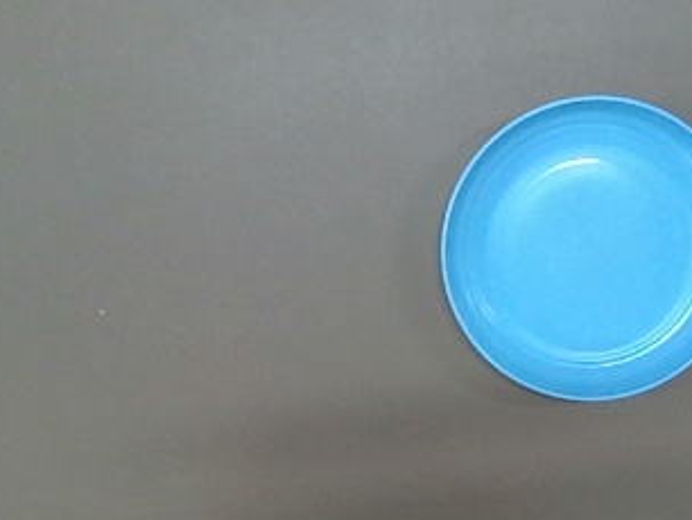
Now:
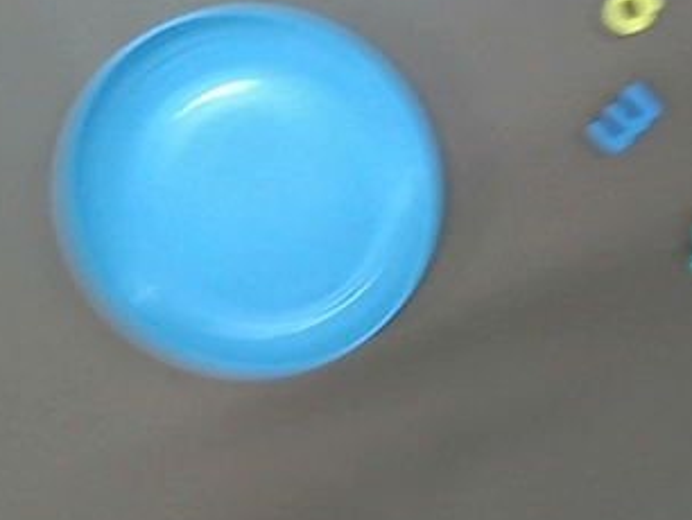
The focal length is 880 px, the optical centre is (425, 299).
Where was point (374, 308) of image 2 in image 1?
[657, 368]
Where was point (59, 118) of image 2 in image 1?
[453, 149]
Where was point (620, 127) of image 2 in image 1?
out of view
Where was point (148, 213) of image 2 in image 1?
[499, 241]
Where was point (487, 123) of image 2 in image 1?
out of view
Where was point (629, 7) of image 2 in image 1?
out of view
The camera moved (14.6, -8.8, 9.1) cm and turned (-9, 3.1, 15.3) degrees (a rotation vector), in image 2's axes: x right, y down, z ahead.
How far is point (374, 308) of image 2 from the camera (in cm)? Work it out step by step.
In image 1: (657, 368)
Lens distortion: small
Without the rotation = (657, 368) rotated by (9, -3.1, -15.3) degrees = (600, 174)
Disparity in x = 600 - 374 = 226 px
Pixels from centre = 600 - 425 = 175 px
Depth = (focal length * move right - pixels from centre * move ahead) / disparity = (880 * 14.6 - 175 * 9.1) / 226 = (12848 - 1592.5) / 226 = 11255.5 / 226 = 49.8 cm
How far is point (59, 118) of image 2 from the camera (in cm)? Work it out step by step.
In image 1: (453, 149)
Lens distortion: small
Without the rotation = (453, 149) rotated by (9, -3.1, -15.3) degrees = (345, 7)
Disparity in x = 345 - 59 = 286 px
Pixels from centre = 345 - 425 = -80 px
Depth = (focal length * move right - pixels from centre * move ahead) / disparity = (880 * 14.6 - (-80) * 9.1) / 286 = (12848 - (-728)) / 286 = 13576 / 286 = 47.5 cm
